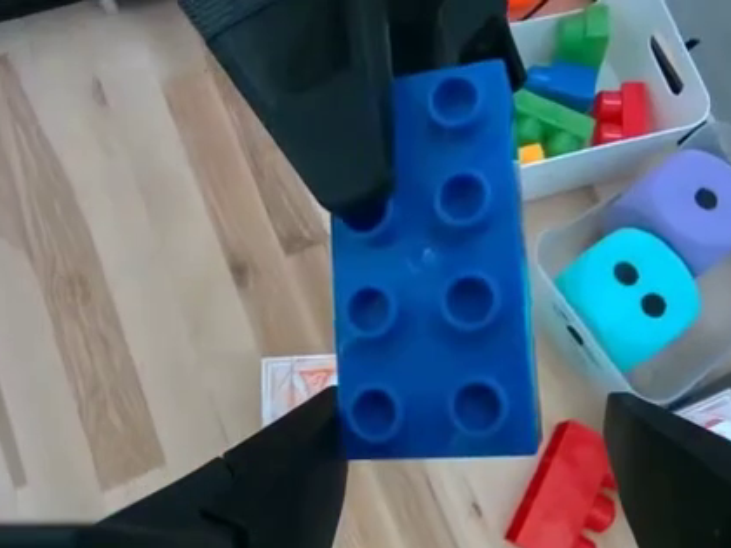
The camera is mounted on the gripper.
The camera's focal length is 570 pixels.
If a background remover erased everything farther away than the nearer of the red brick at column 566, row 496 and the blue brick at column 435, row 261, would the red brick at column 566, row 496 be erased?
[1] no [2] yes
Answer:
2
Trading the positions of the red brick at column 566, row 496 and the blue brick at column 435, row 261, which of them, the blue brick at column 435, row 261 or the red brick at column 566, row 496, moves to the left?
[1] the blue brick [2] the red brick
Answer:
2
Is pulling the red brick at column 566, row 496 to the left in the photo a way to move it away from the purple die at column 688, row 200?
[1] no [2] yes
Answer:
2
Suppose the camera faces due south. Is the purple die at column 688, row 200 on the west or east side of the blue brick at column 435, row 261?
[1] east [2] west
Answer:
2
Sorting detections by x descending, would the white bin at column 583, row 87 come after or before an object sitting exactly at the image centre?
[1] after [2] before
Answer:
2
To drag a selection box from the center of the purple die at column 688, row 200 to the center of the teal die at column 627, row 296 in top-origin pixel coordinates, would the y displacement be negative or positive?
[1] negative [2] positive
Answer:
2
